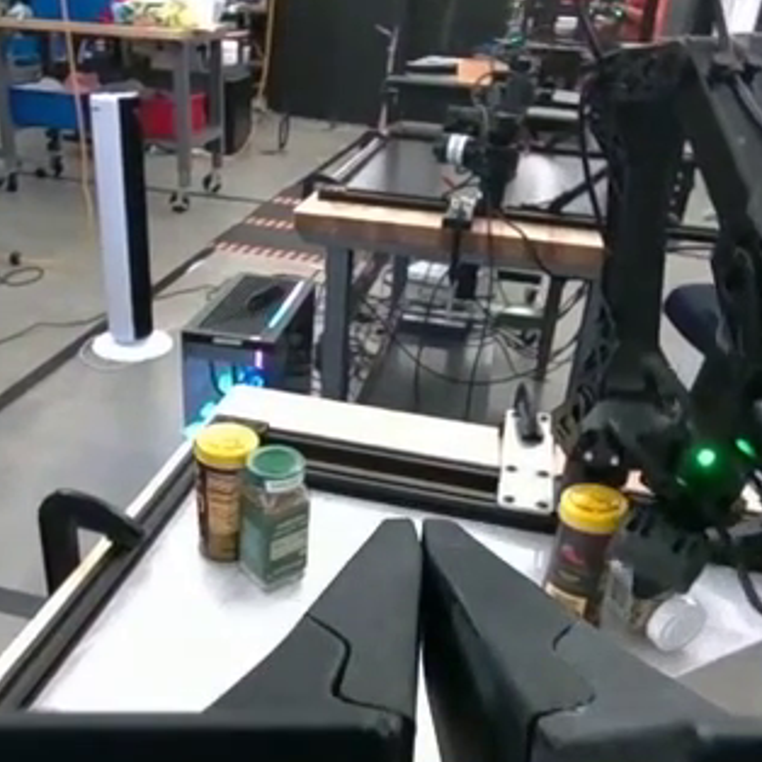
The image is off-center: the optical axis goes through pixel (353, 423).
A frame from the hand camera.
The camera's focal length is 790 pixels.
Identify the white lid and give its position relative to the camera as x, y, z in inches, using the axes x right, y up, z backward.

(9.4, -5.9, -22.8)

